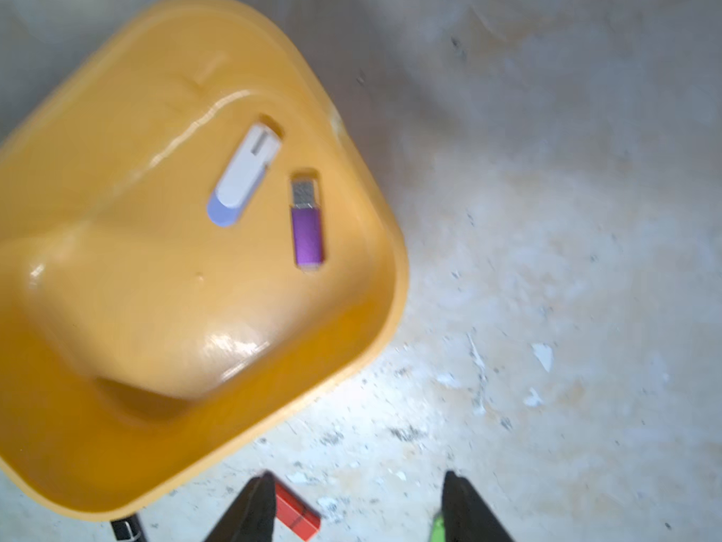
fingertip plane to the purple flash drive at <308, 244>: 14.2 cm
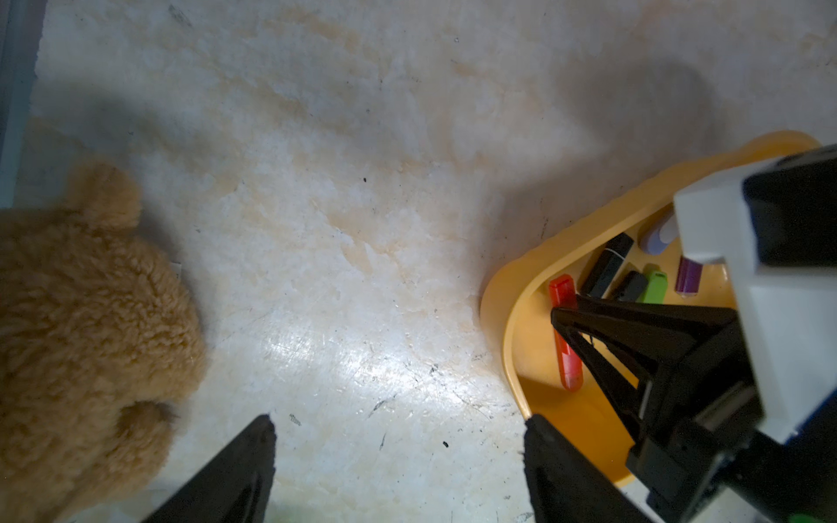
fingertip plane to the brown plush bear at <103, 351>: 4.4 cm
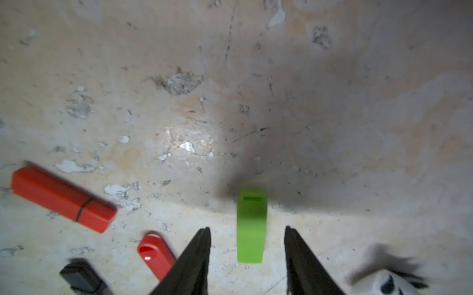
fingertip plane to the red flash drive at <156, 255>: 1.2 cm
